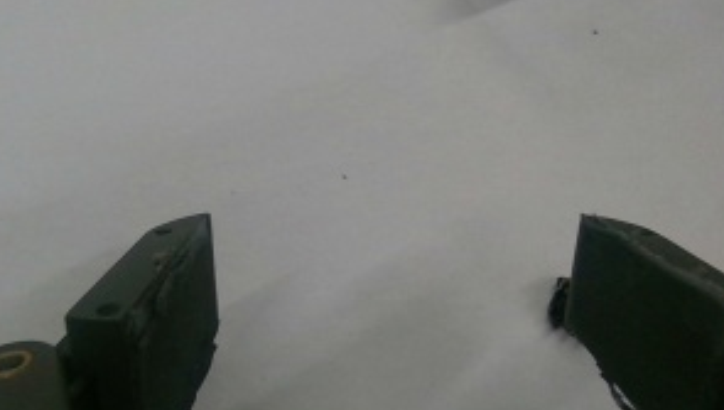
Query: Tell me how far into the scene pixel <573, 236> sits, measured from the camera. Round it.
Result: about 15 cm
Query: Of pixel <585, 40> and pixel <263, 67>, which lies nearer to the camera?
Result: pixel <263, 67>
Query: Along the optical axis, what's the offset from pixel <187, 92> to pixel <548, 20>? Round it.
Result: about 4 cm
